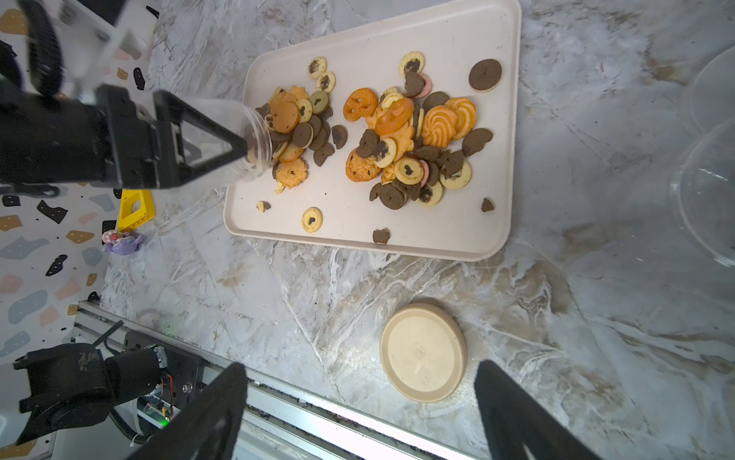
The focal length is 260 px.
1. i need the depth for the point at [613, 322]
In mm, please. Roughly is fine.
Estimated at 207 mm.
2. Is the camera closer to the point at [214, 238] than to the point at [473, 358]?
nope
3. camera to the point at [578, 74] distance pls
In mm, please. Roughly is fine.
240 mm from the camera.
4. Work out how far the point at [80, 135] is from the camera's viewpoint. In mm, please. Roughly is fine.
Its depth is about 174 mm.
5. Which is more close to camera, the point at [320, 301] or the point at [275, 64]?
The point at [320, 301] is closest.
